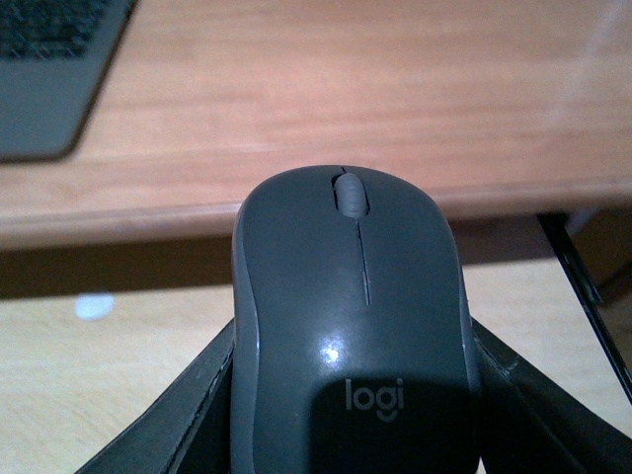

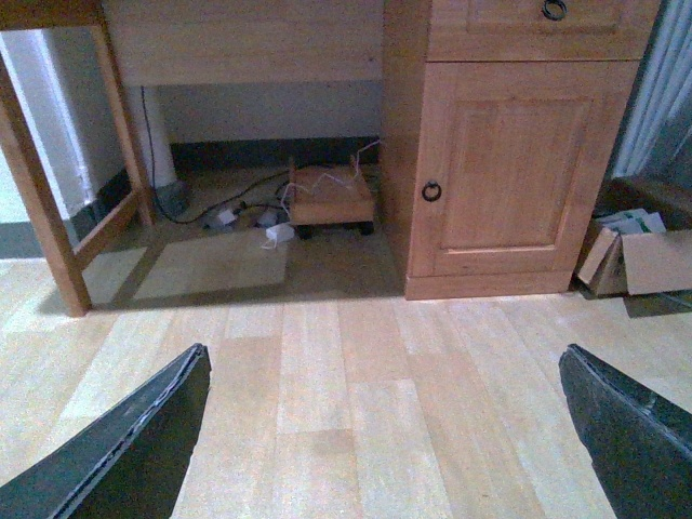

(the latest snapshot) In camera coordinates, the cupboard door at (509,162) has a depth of 89.4 centimeters.
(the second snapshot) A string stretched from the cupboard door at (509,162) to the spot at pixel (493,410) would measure 49.6 centimeters.
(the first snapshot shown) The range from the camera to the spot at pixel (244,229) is 9.1 centimeters.
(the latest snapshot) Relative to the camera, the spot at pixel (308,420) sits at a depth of 74.9 centimeters.
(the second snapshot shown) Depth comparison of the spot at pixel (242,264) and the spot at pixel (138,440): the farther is the spot at pixel (242,264).
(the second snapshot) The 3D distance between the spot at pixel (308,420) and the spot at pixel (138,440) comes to 71.9 centimeters.
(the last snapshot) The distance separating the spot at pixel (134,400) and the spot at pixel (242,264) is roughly 113.9 centimeters.
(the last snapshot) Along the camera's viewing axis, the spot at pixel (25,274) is 115.8 centimeters out.
